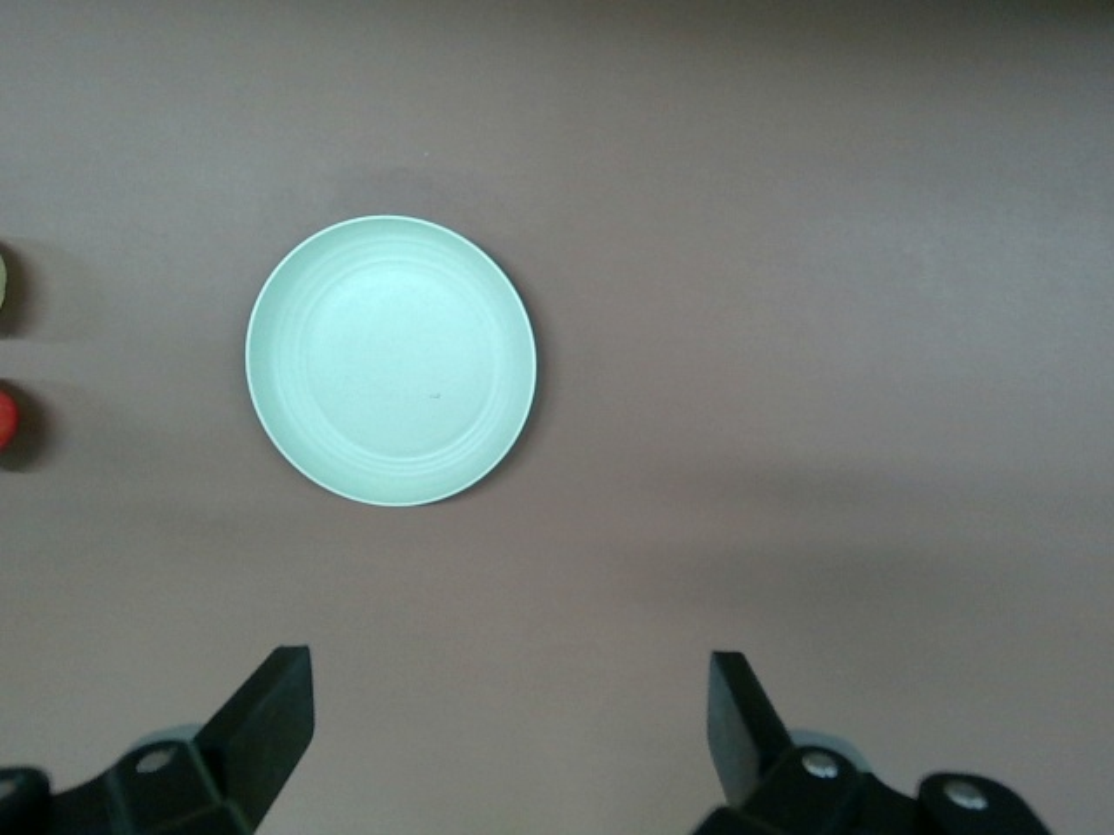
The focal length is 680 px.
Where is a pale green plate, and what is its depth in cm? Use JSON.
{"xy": [392, 360], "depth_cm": 54.3}
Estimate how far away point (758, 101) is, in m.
0.517
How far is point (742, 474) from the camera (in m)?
0.560
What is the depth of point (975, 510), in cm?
56.3
